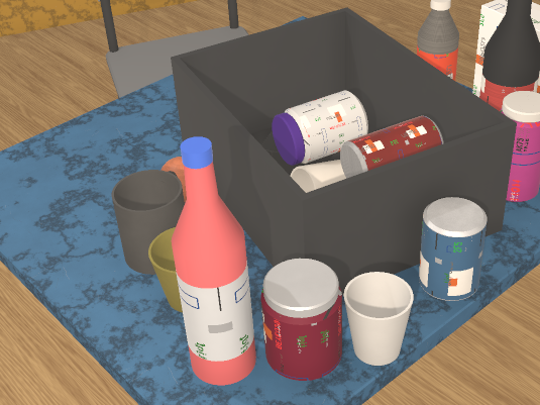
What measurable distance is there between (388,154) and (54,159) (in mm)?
565

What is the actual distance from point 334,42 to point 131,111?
1.206 ft

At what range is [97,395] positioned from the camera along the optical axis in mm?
2093

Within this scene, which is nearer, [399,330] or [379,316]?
[399,330]

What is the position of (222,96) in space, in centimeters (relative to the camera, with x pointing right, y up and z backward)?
(-7.3, 16.3, -129.9)

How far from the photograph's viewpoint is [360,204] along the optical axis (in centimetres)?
99.1

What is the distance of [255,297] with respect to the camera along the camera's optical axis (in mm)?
1070

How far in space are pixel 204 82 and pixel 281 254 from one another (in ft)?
1.11

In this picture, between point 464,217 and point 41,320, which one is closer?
point 464,217

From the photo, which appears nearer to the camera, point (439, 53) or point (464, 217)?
point (464, 217)

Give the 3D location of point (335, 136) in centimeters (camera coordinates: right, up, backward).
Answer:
(8.9, 8.9, -115.1)

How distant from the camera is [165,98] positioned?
4.839ft

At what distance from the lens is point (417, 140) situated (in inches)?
42.60

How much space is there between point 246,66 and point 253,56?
1.9 centimetres

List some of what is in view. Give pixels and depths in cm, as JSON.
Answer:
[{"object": "cup", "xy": [378, 303], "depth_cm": 98.8}, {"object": "can", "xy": [389, 144], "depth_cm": 107.1}, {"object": "jar", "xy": [527, 141], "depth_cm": 112.3}, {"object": "mug", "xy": [145, 222], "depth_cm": 106.1}]

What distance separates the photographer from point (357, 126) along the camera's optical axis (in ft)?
3.81

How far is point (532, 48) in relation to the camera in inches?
44.35

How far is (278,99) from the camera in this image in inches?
53.23
